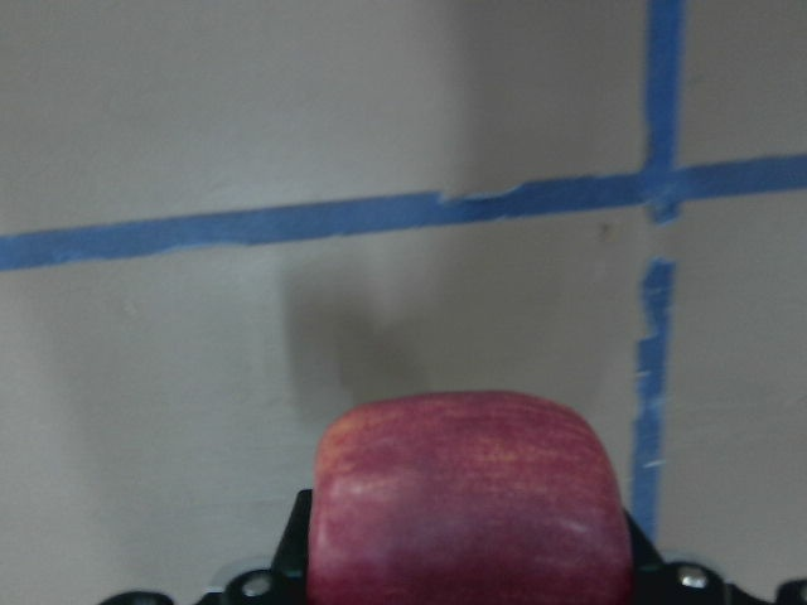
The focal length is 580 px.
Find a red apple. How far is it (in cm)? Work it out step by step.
Location: (463, 498)
Opposite edges: (314, 498), (619, 498)
Size in the image = 619 - 314 = 305 px
Real size ≈ 6.6 cm
Depth = focal length × real size / size in the image = 580 × 6.6 / 305 = 12.6 cm
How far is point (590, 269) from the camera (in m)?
0.166
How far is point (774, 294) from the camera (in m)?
0.172
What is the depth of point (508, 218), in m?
0.162
